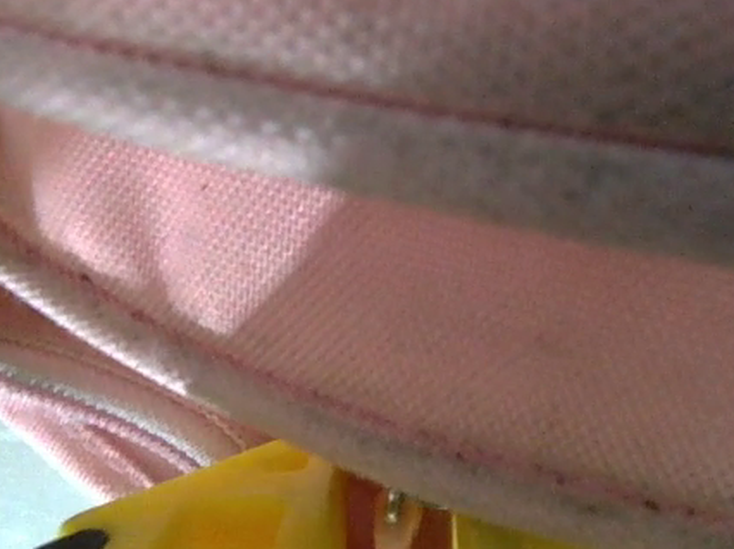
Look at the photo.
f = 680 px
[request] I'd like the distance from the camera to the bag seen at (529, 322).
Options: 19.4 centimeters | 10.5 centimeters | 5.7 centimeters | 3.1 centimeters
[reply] 5.7 centimeters
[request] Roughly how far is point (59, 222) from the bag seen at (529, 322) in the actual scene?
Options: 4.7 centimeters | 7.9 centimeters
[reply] 4.7 centimeters
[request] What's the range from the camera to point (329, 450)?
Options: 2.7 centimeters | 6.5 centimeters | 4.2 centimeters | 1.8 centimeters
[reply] 6.5 centimeters
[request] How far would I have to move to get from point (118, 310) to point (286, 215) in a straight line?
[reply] 2.1 centimeters
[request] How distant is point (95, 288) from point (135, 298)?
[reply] 0.5 centimeters
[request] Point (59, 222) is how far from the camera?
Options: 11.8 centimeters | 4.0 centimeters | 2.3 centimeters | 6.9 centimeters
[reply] 6.9 centimeters
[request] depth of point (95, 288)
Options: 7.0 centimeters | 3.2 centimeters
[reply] 7.0 centimeters
